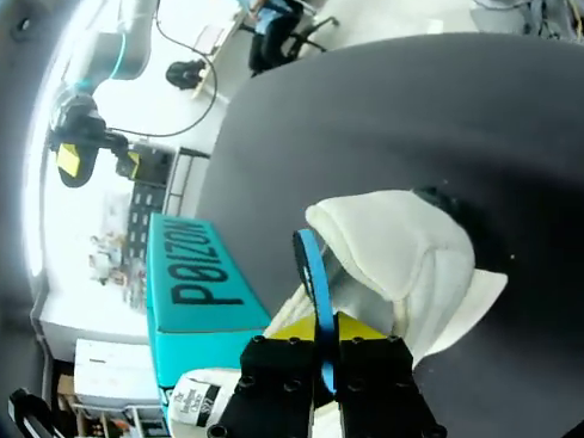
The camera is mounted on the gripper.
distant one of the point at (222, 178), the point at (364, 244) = point at (222, 178)
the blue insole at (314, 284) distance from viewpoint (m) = 0.106
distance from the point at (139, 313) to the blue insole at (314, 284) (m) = 3.775
